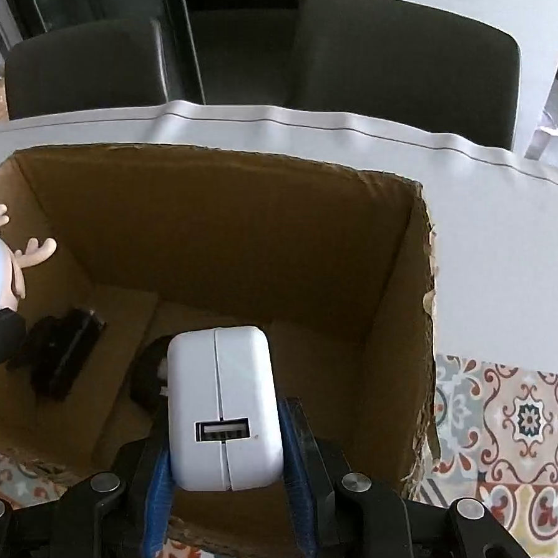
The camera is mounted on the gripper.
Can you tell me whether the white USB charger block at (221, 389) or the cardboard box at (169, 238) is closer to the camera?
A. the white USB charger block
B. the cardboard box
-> A.
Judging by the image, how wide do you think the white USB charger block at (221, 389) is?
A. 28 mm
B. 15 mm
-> A.
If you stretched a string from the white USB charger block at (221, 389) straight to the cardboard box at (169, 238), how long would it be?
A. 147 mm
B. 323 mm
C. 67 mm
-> A.
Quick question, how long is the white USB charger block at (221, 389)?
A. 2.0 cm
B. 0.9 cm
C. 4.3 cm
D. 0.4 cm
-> C.
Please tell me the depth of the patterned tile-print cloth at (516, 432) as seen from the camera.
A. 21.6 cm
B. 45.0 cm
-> A.
